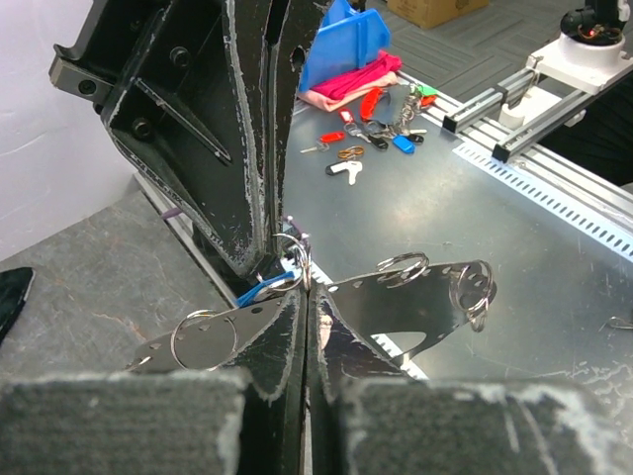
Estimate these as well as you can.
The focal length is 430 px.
Depth to the point at 258,177, please. Answer in a sentence.
Answer:
The depth of the point at 258,177 is 135 mm.
camera to the point at 318,164 distance pls
Answer in a sentence.
Answer:
The photo places the point at 318,164 at a depth of 754 mm.
How far away from the viewer does the point at 132,23 sit? Answer in a sentence.
Answer:
Along the camera's viewing axis, the point at 132,23 is 153 mm out.
Please determine whether the point at 528,233 is closer to the camera than the point at 273,37. (yes/no)
Answer:
no
What's the camera's distance to the point at 7,21? Answer in a sentence.
Answer:
The point at 7,21 is at a depth of 526 mm.
